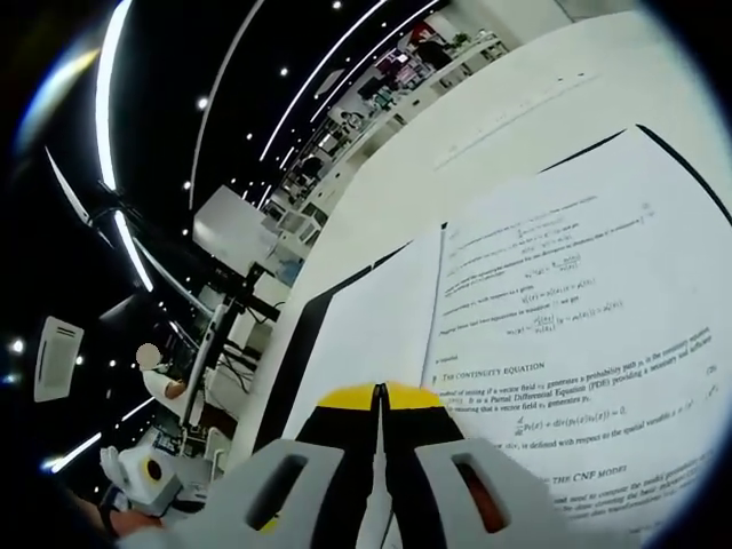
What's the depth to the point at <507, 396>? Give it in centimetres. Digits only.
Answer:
8.0
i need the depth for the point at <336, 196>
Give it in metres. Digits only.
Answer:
2.559
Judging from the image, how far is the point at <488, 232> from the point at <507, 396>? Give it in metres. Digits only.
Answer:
0.102
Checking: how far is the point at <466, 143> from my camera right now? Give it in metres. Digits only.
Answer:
0.267
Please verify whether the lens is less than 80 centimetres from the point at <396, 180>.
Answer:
yep
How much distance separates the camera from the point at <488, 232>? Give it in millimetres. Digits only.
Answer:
142
